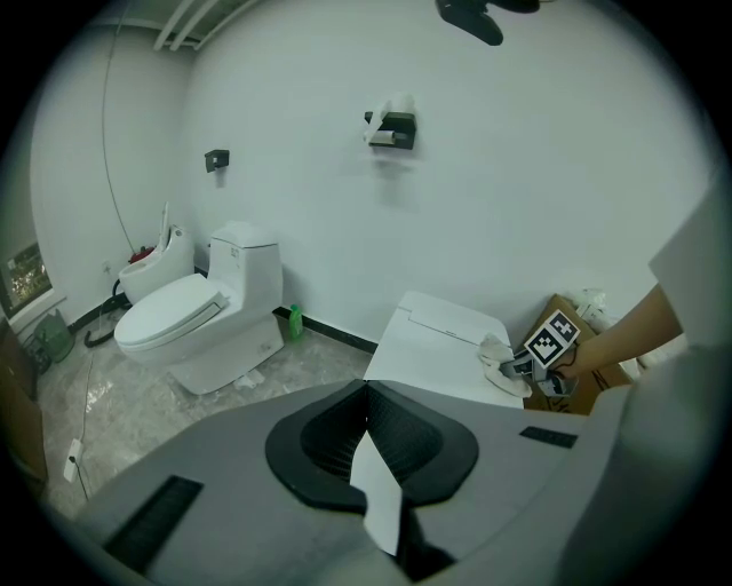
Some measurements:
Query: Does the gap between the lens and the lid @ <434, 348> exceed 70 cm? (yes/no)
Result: No.
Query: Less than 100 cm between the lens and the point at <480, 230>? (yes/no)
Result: Yes.
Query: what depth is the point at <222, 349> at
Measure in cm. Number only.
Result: 61.3
